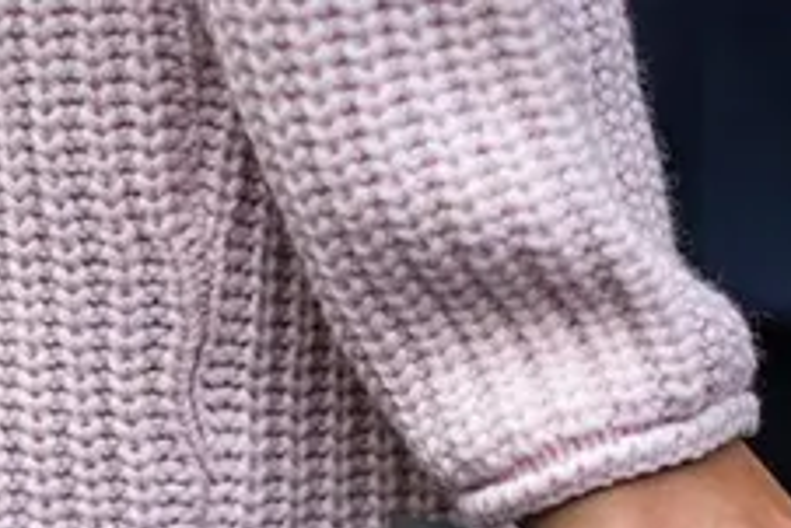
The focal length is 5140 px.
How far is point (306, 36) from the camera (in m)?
1.66
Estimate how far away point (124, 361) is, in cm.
173.1
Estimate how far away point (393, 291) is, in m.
1.69
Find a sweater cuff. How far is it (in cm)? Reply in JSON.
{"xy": [607, 463], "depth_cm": 167.5}
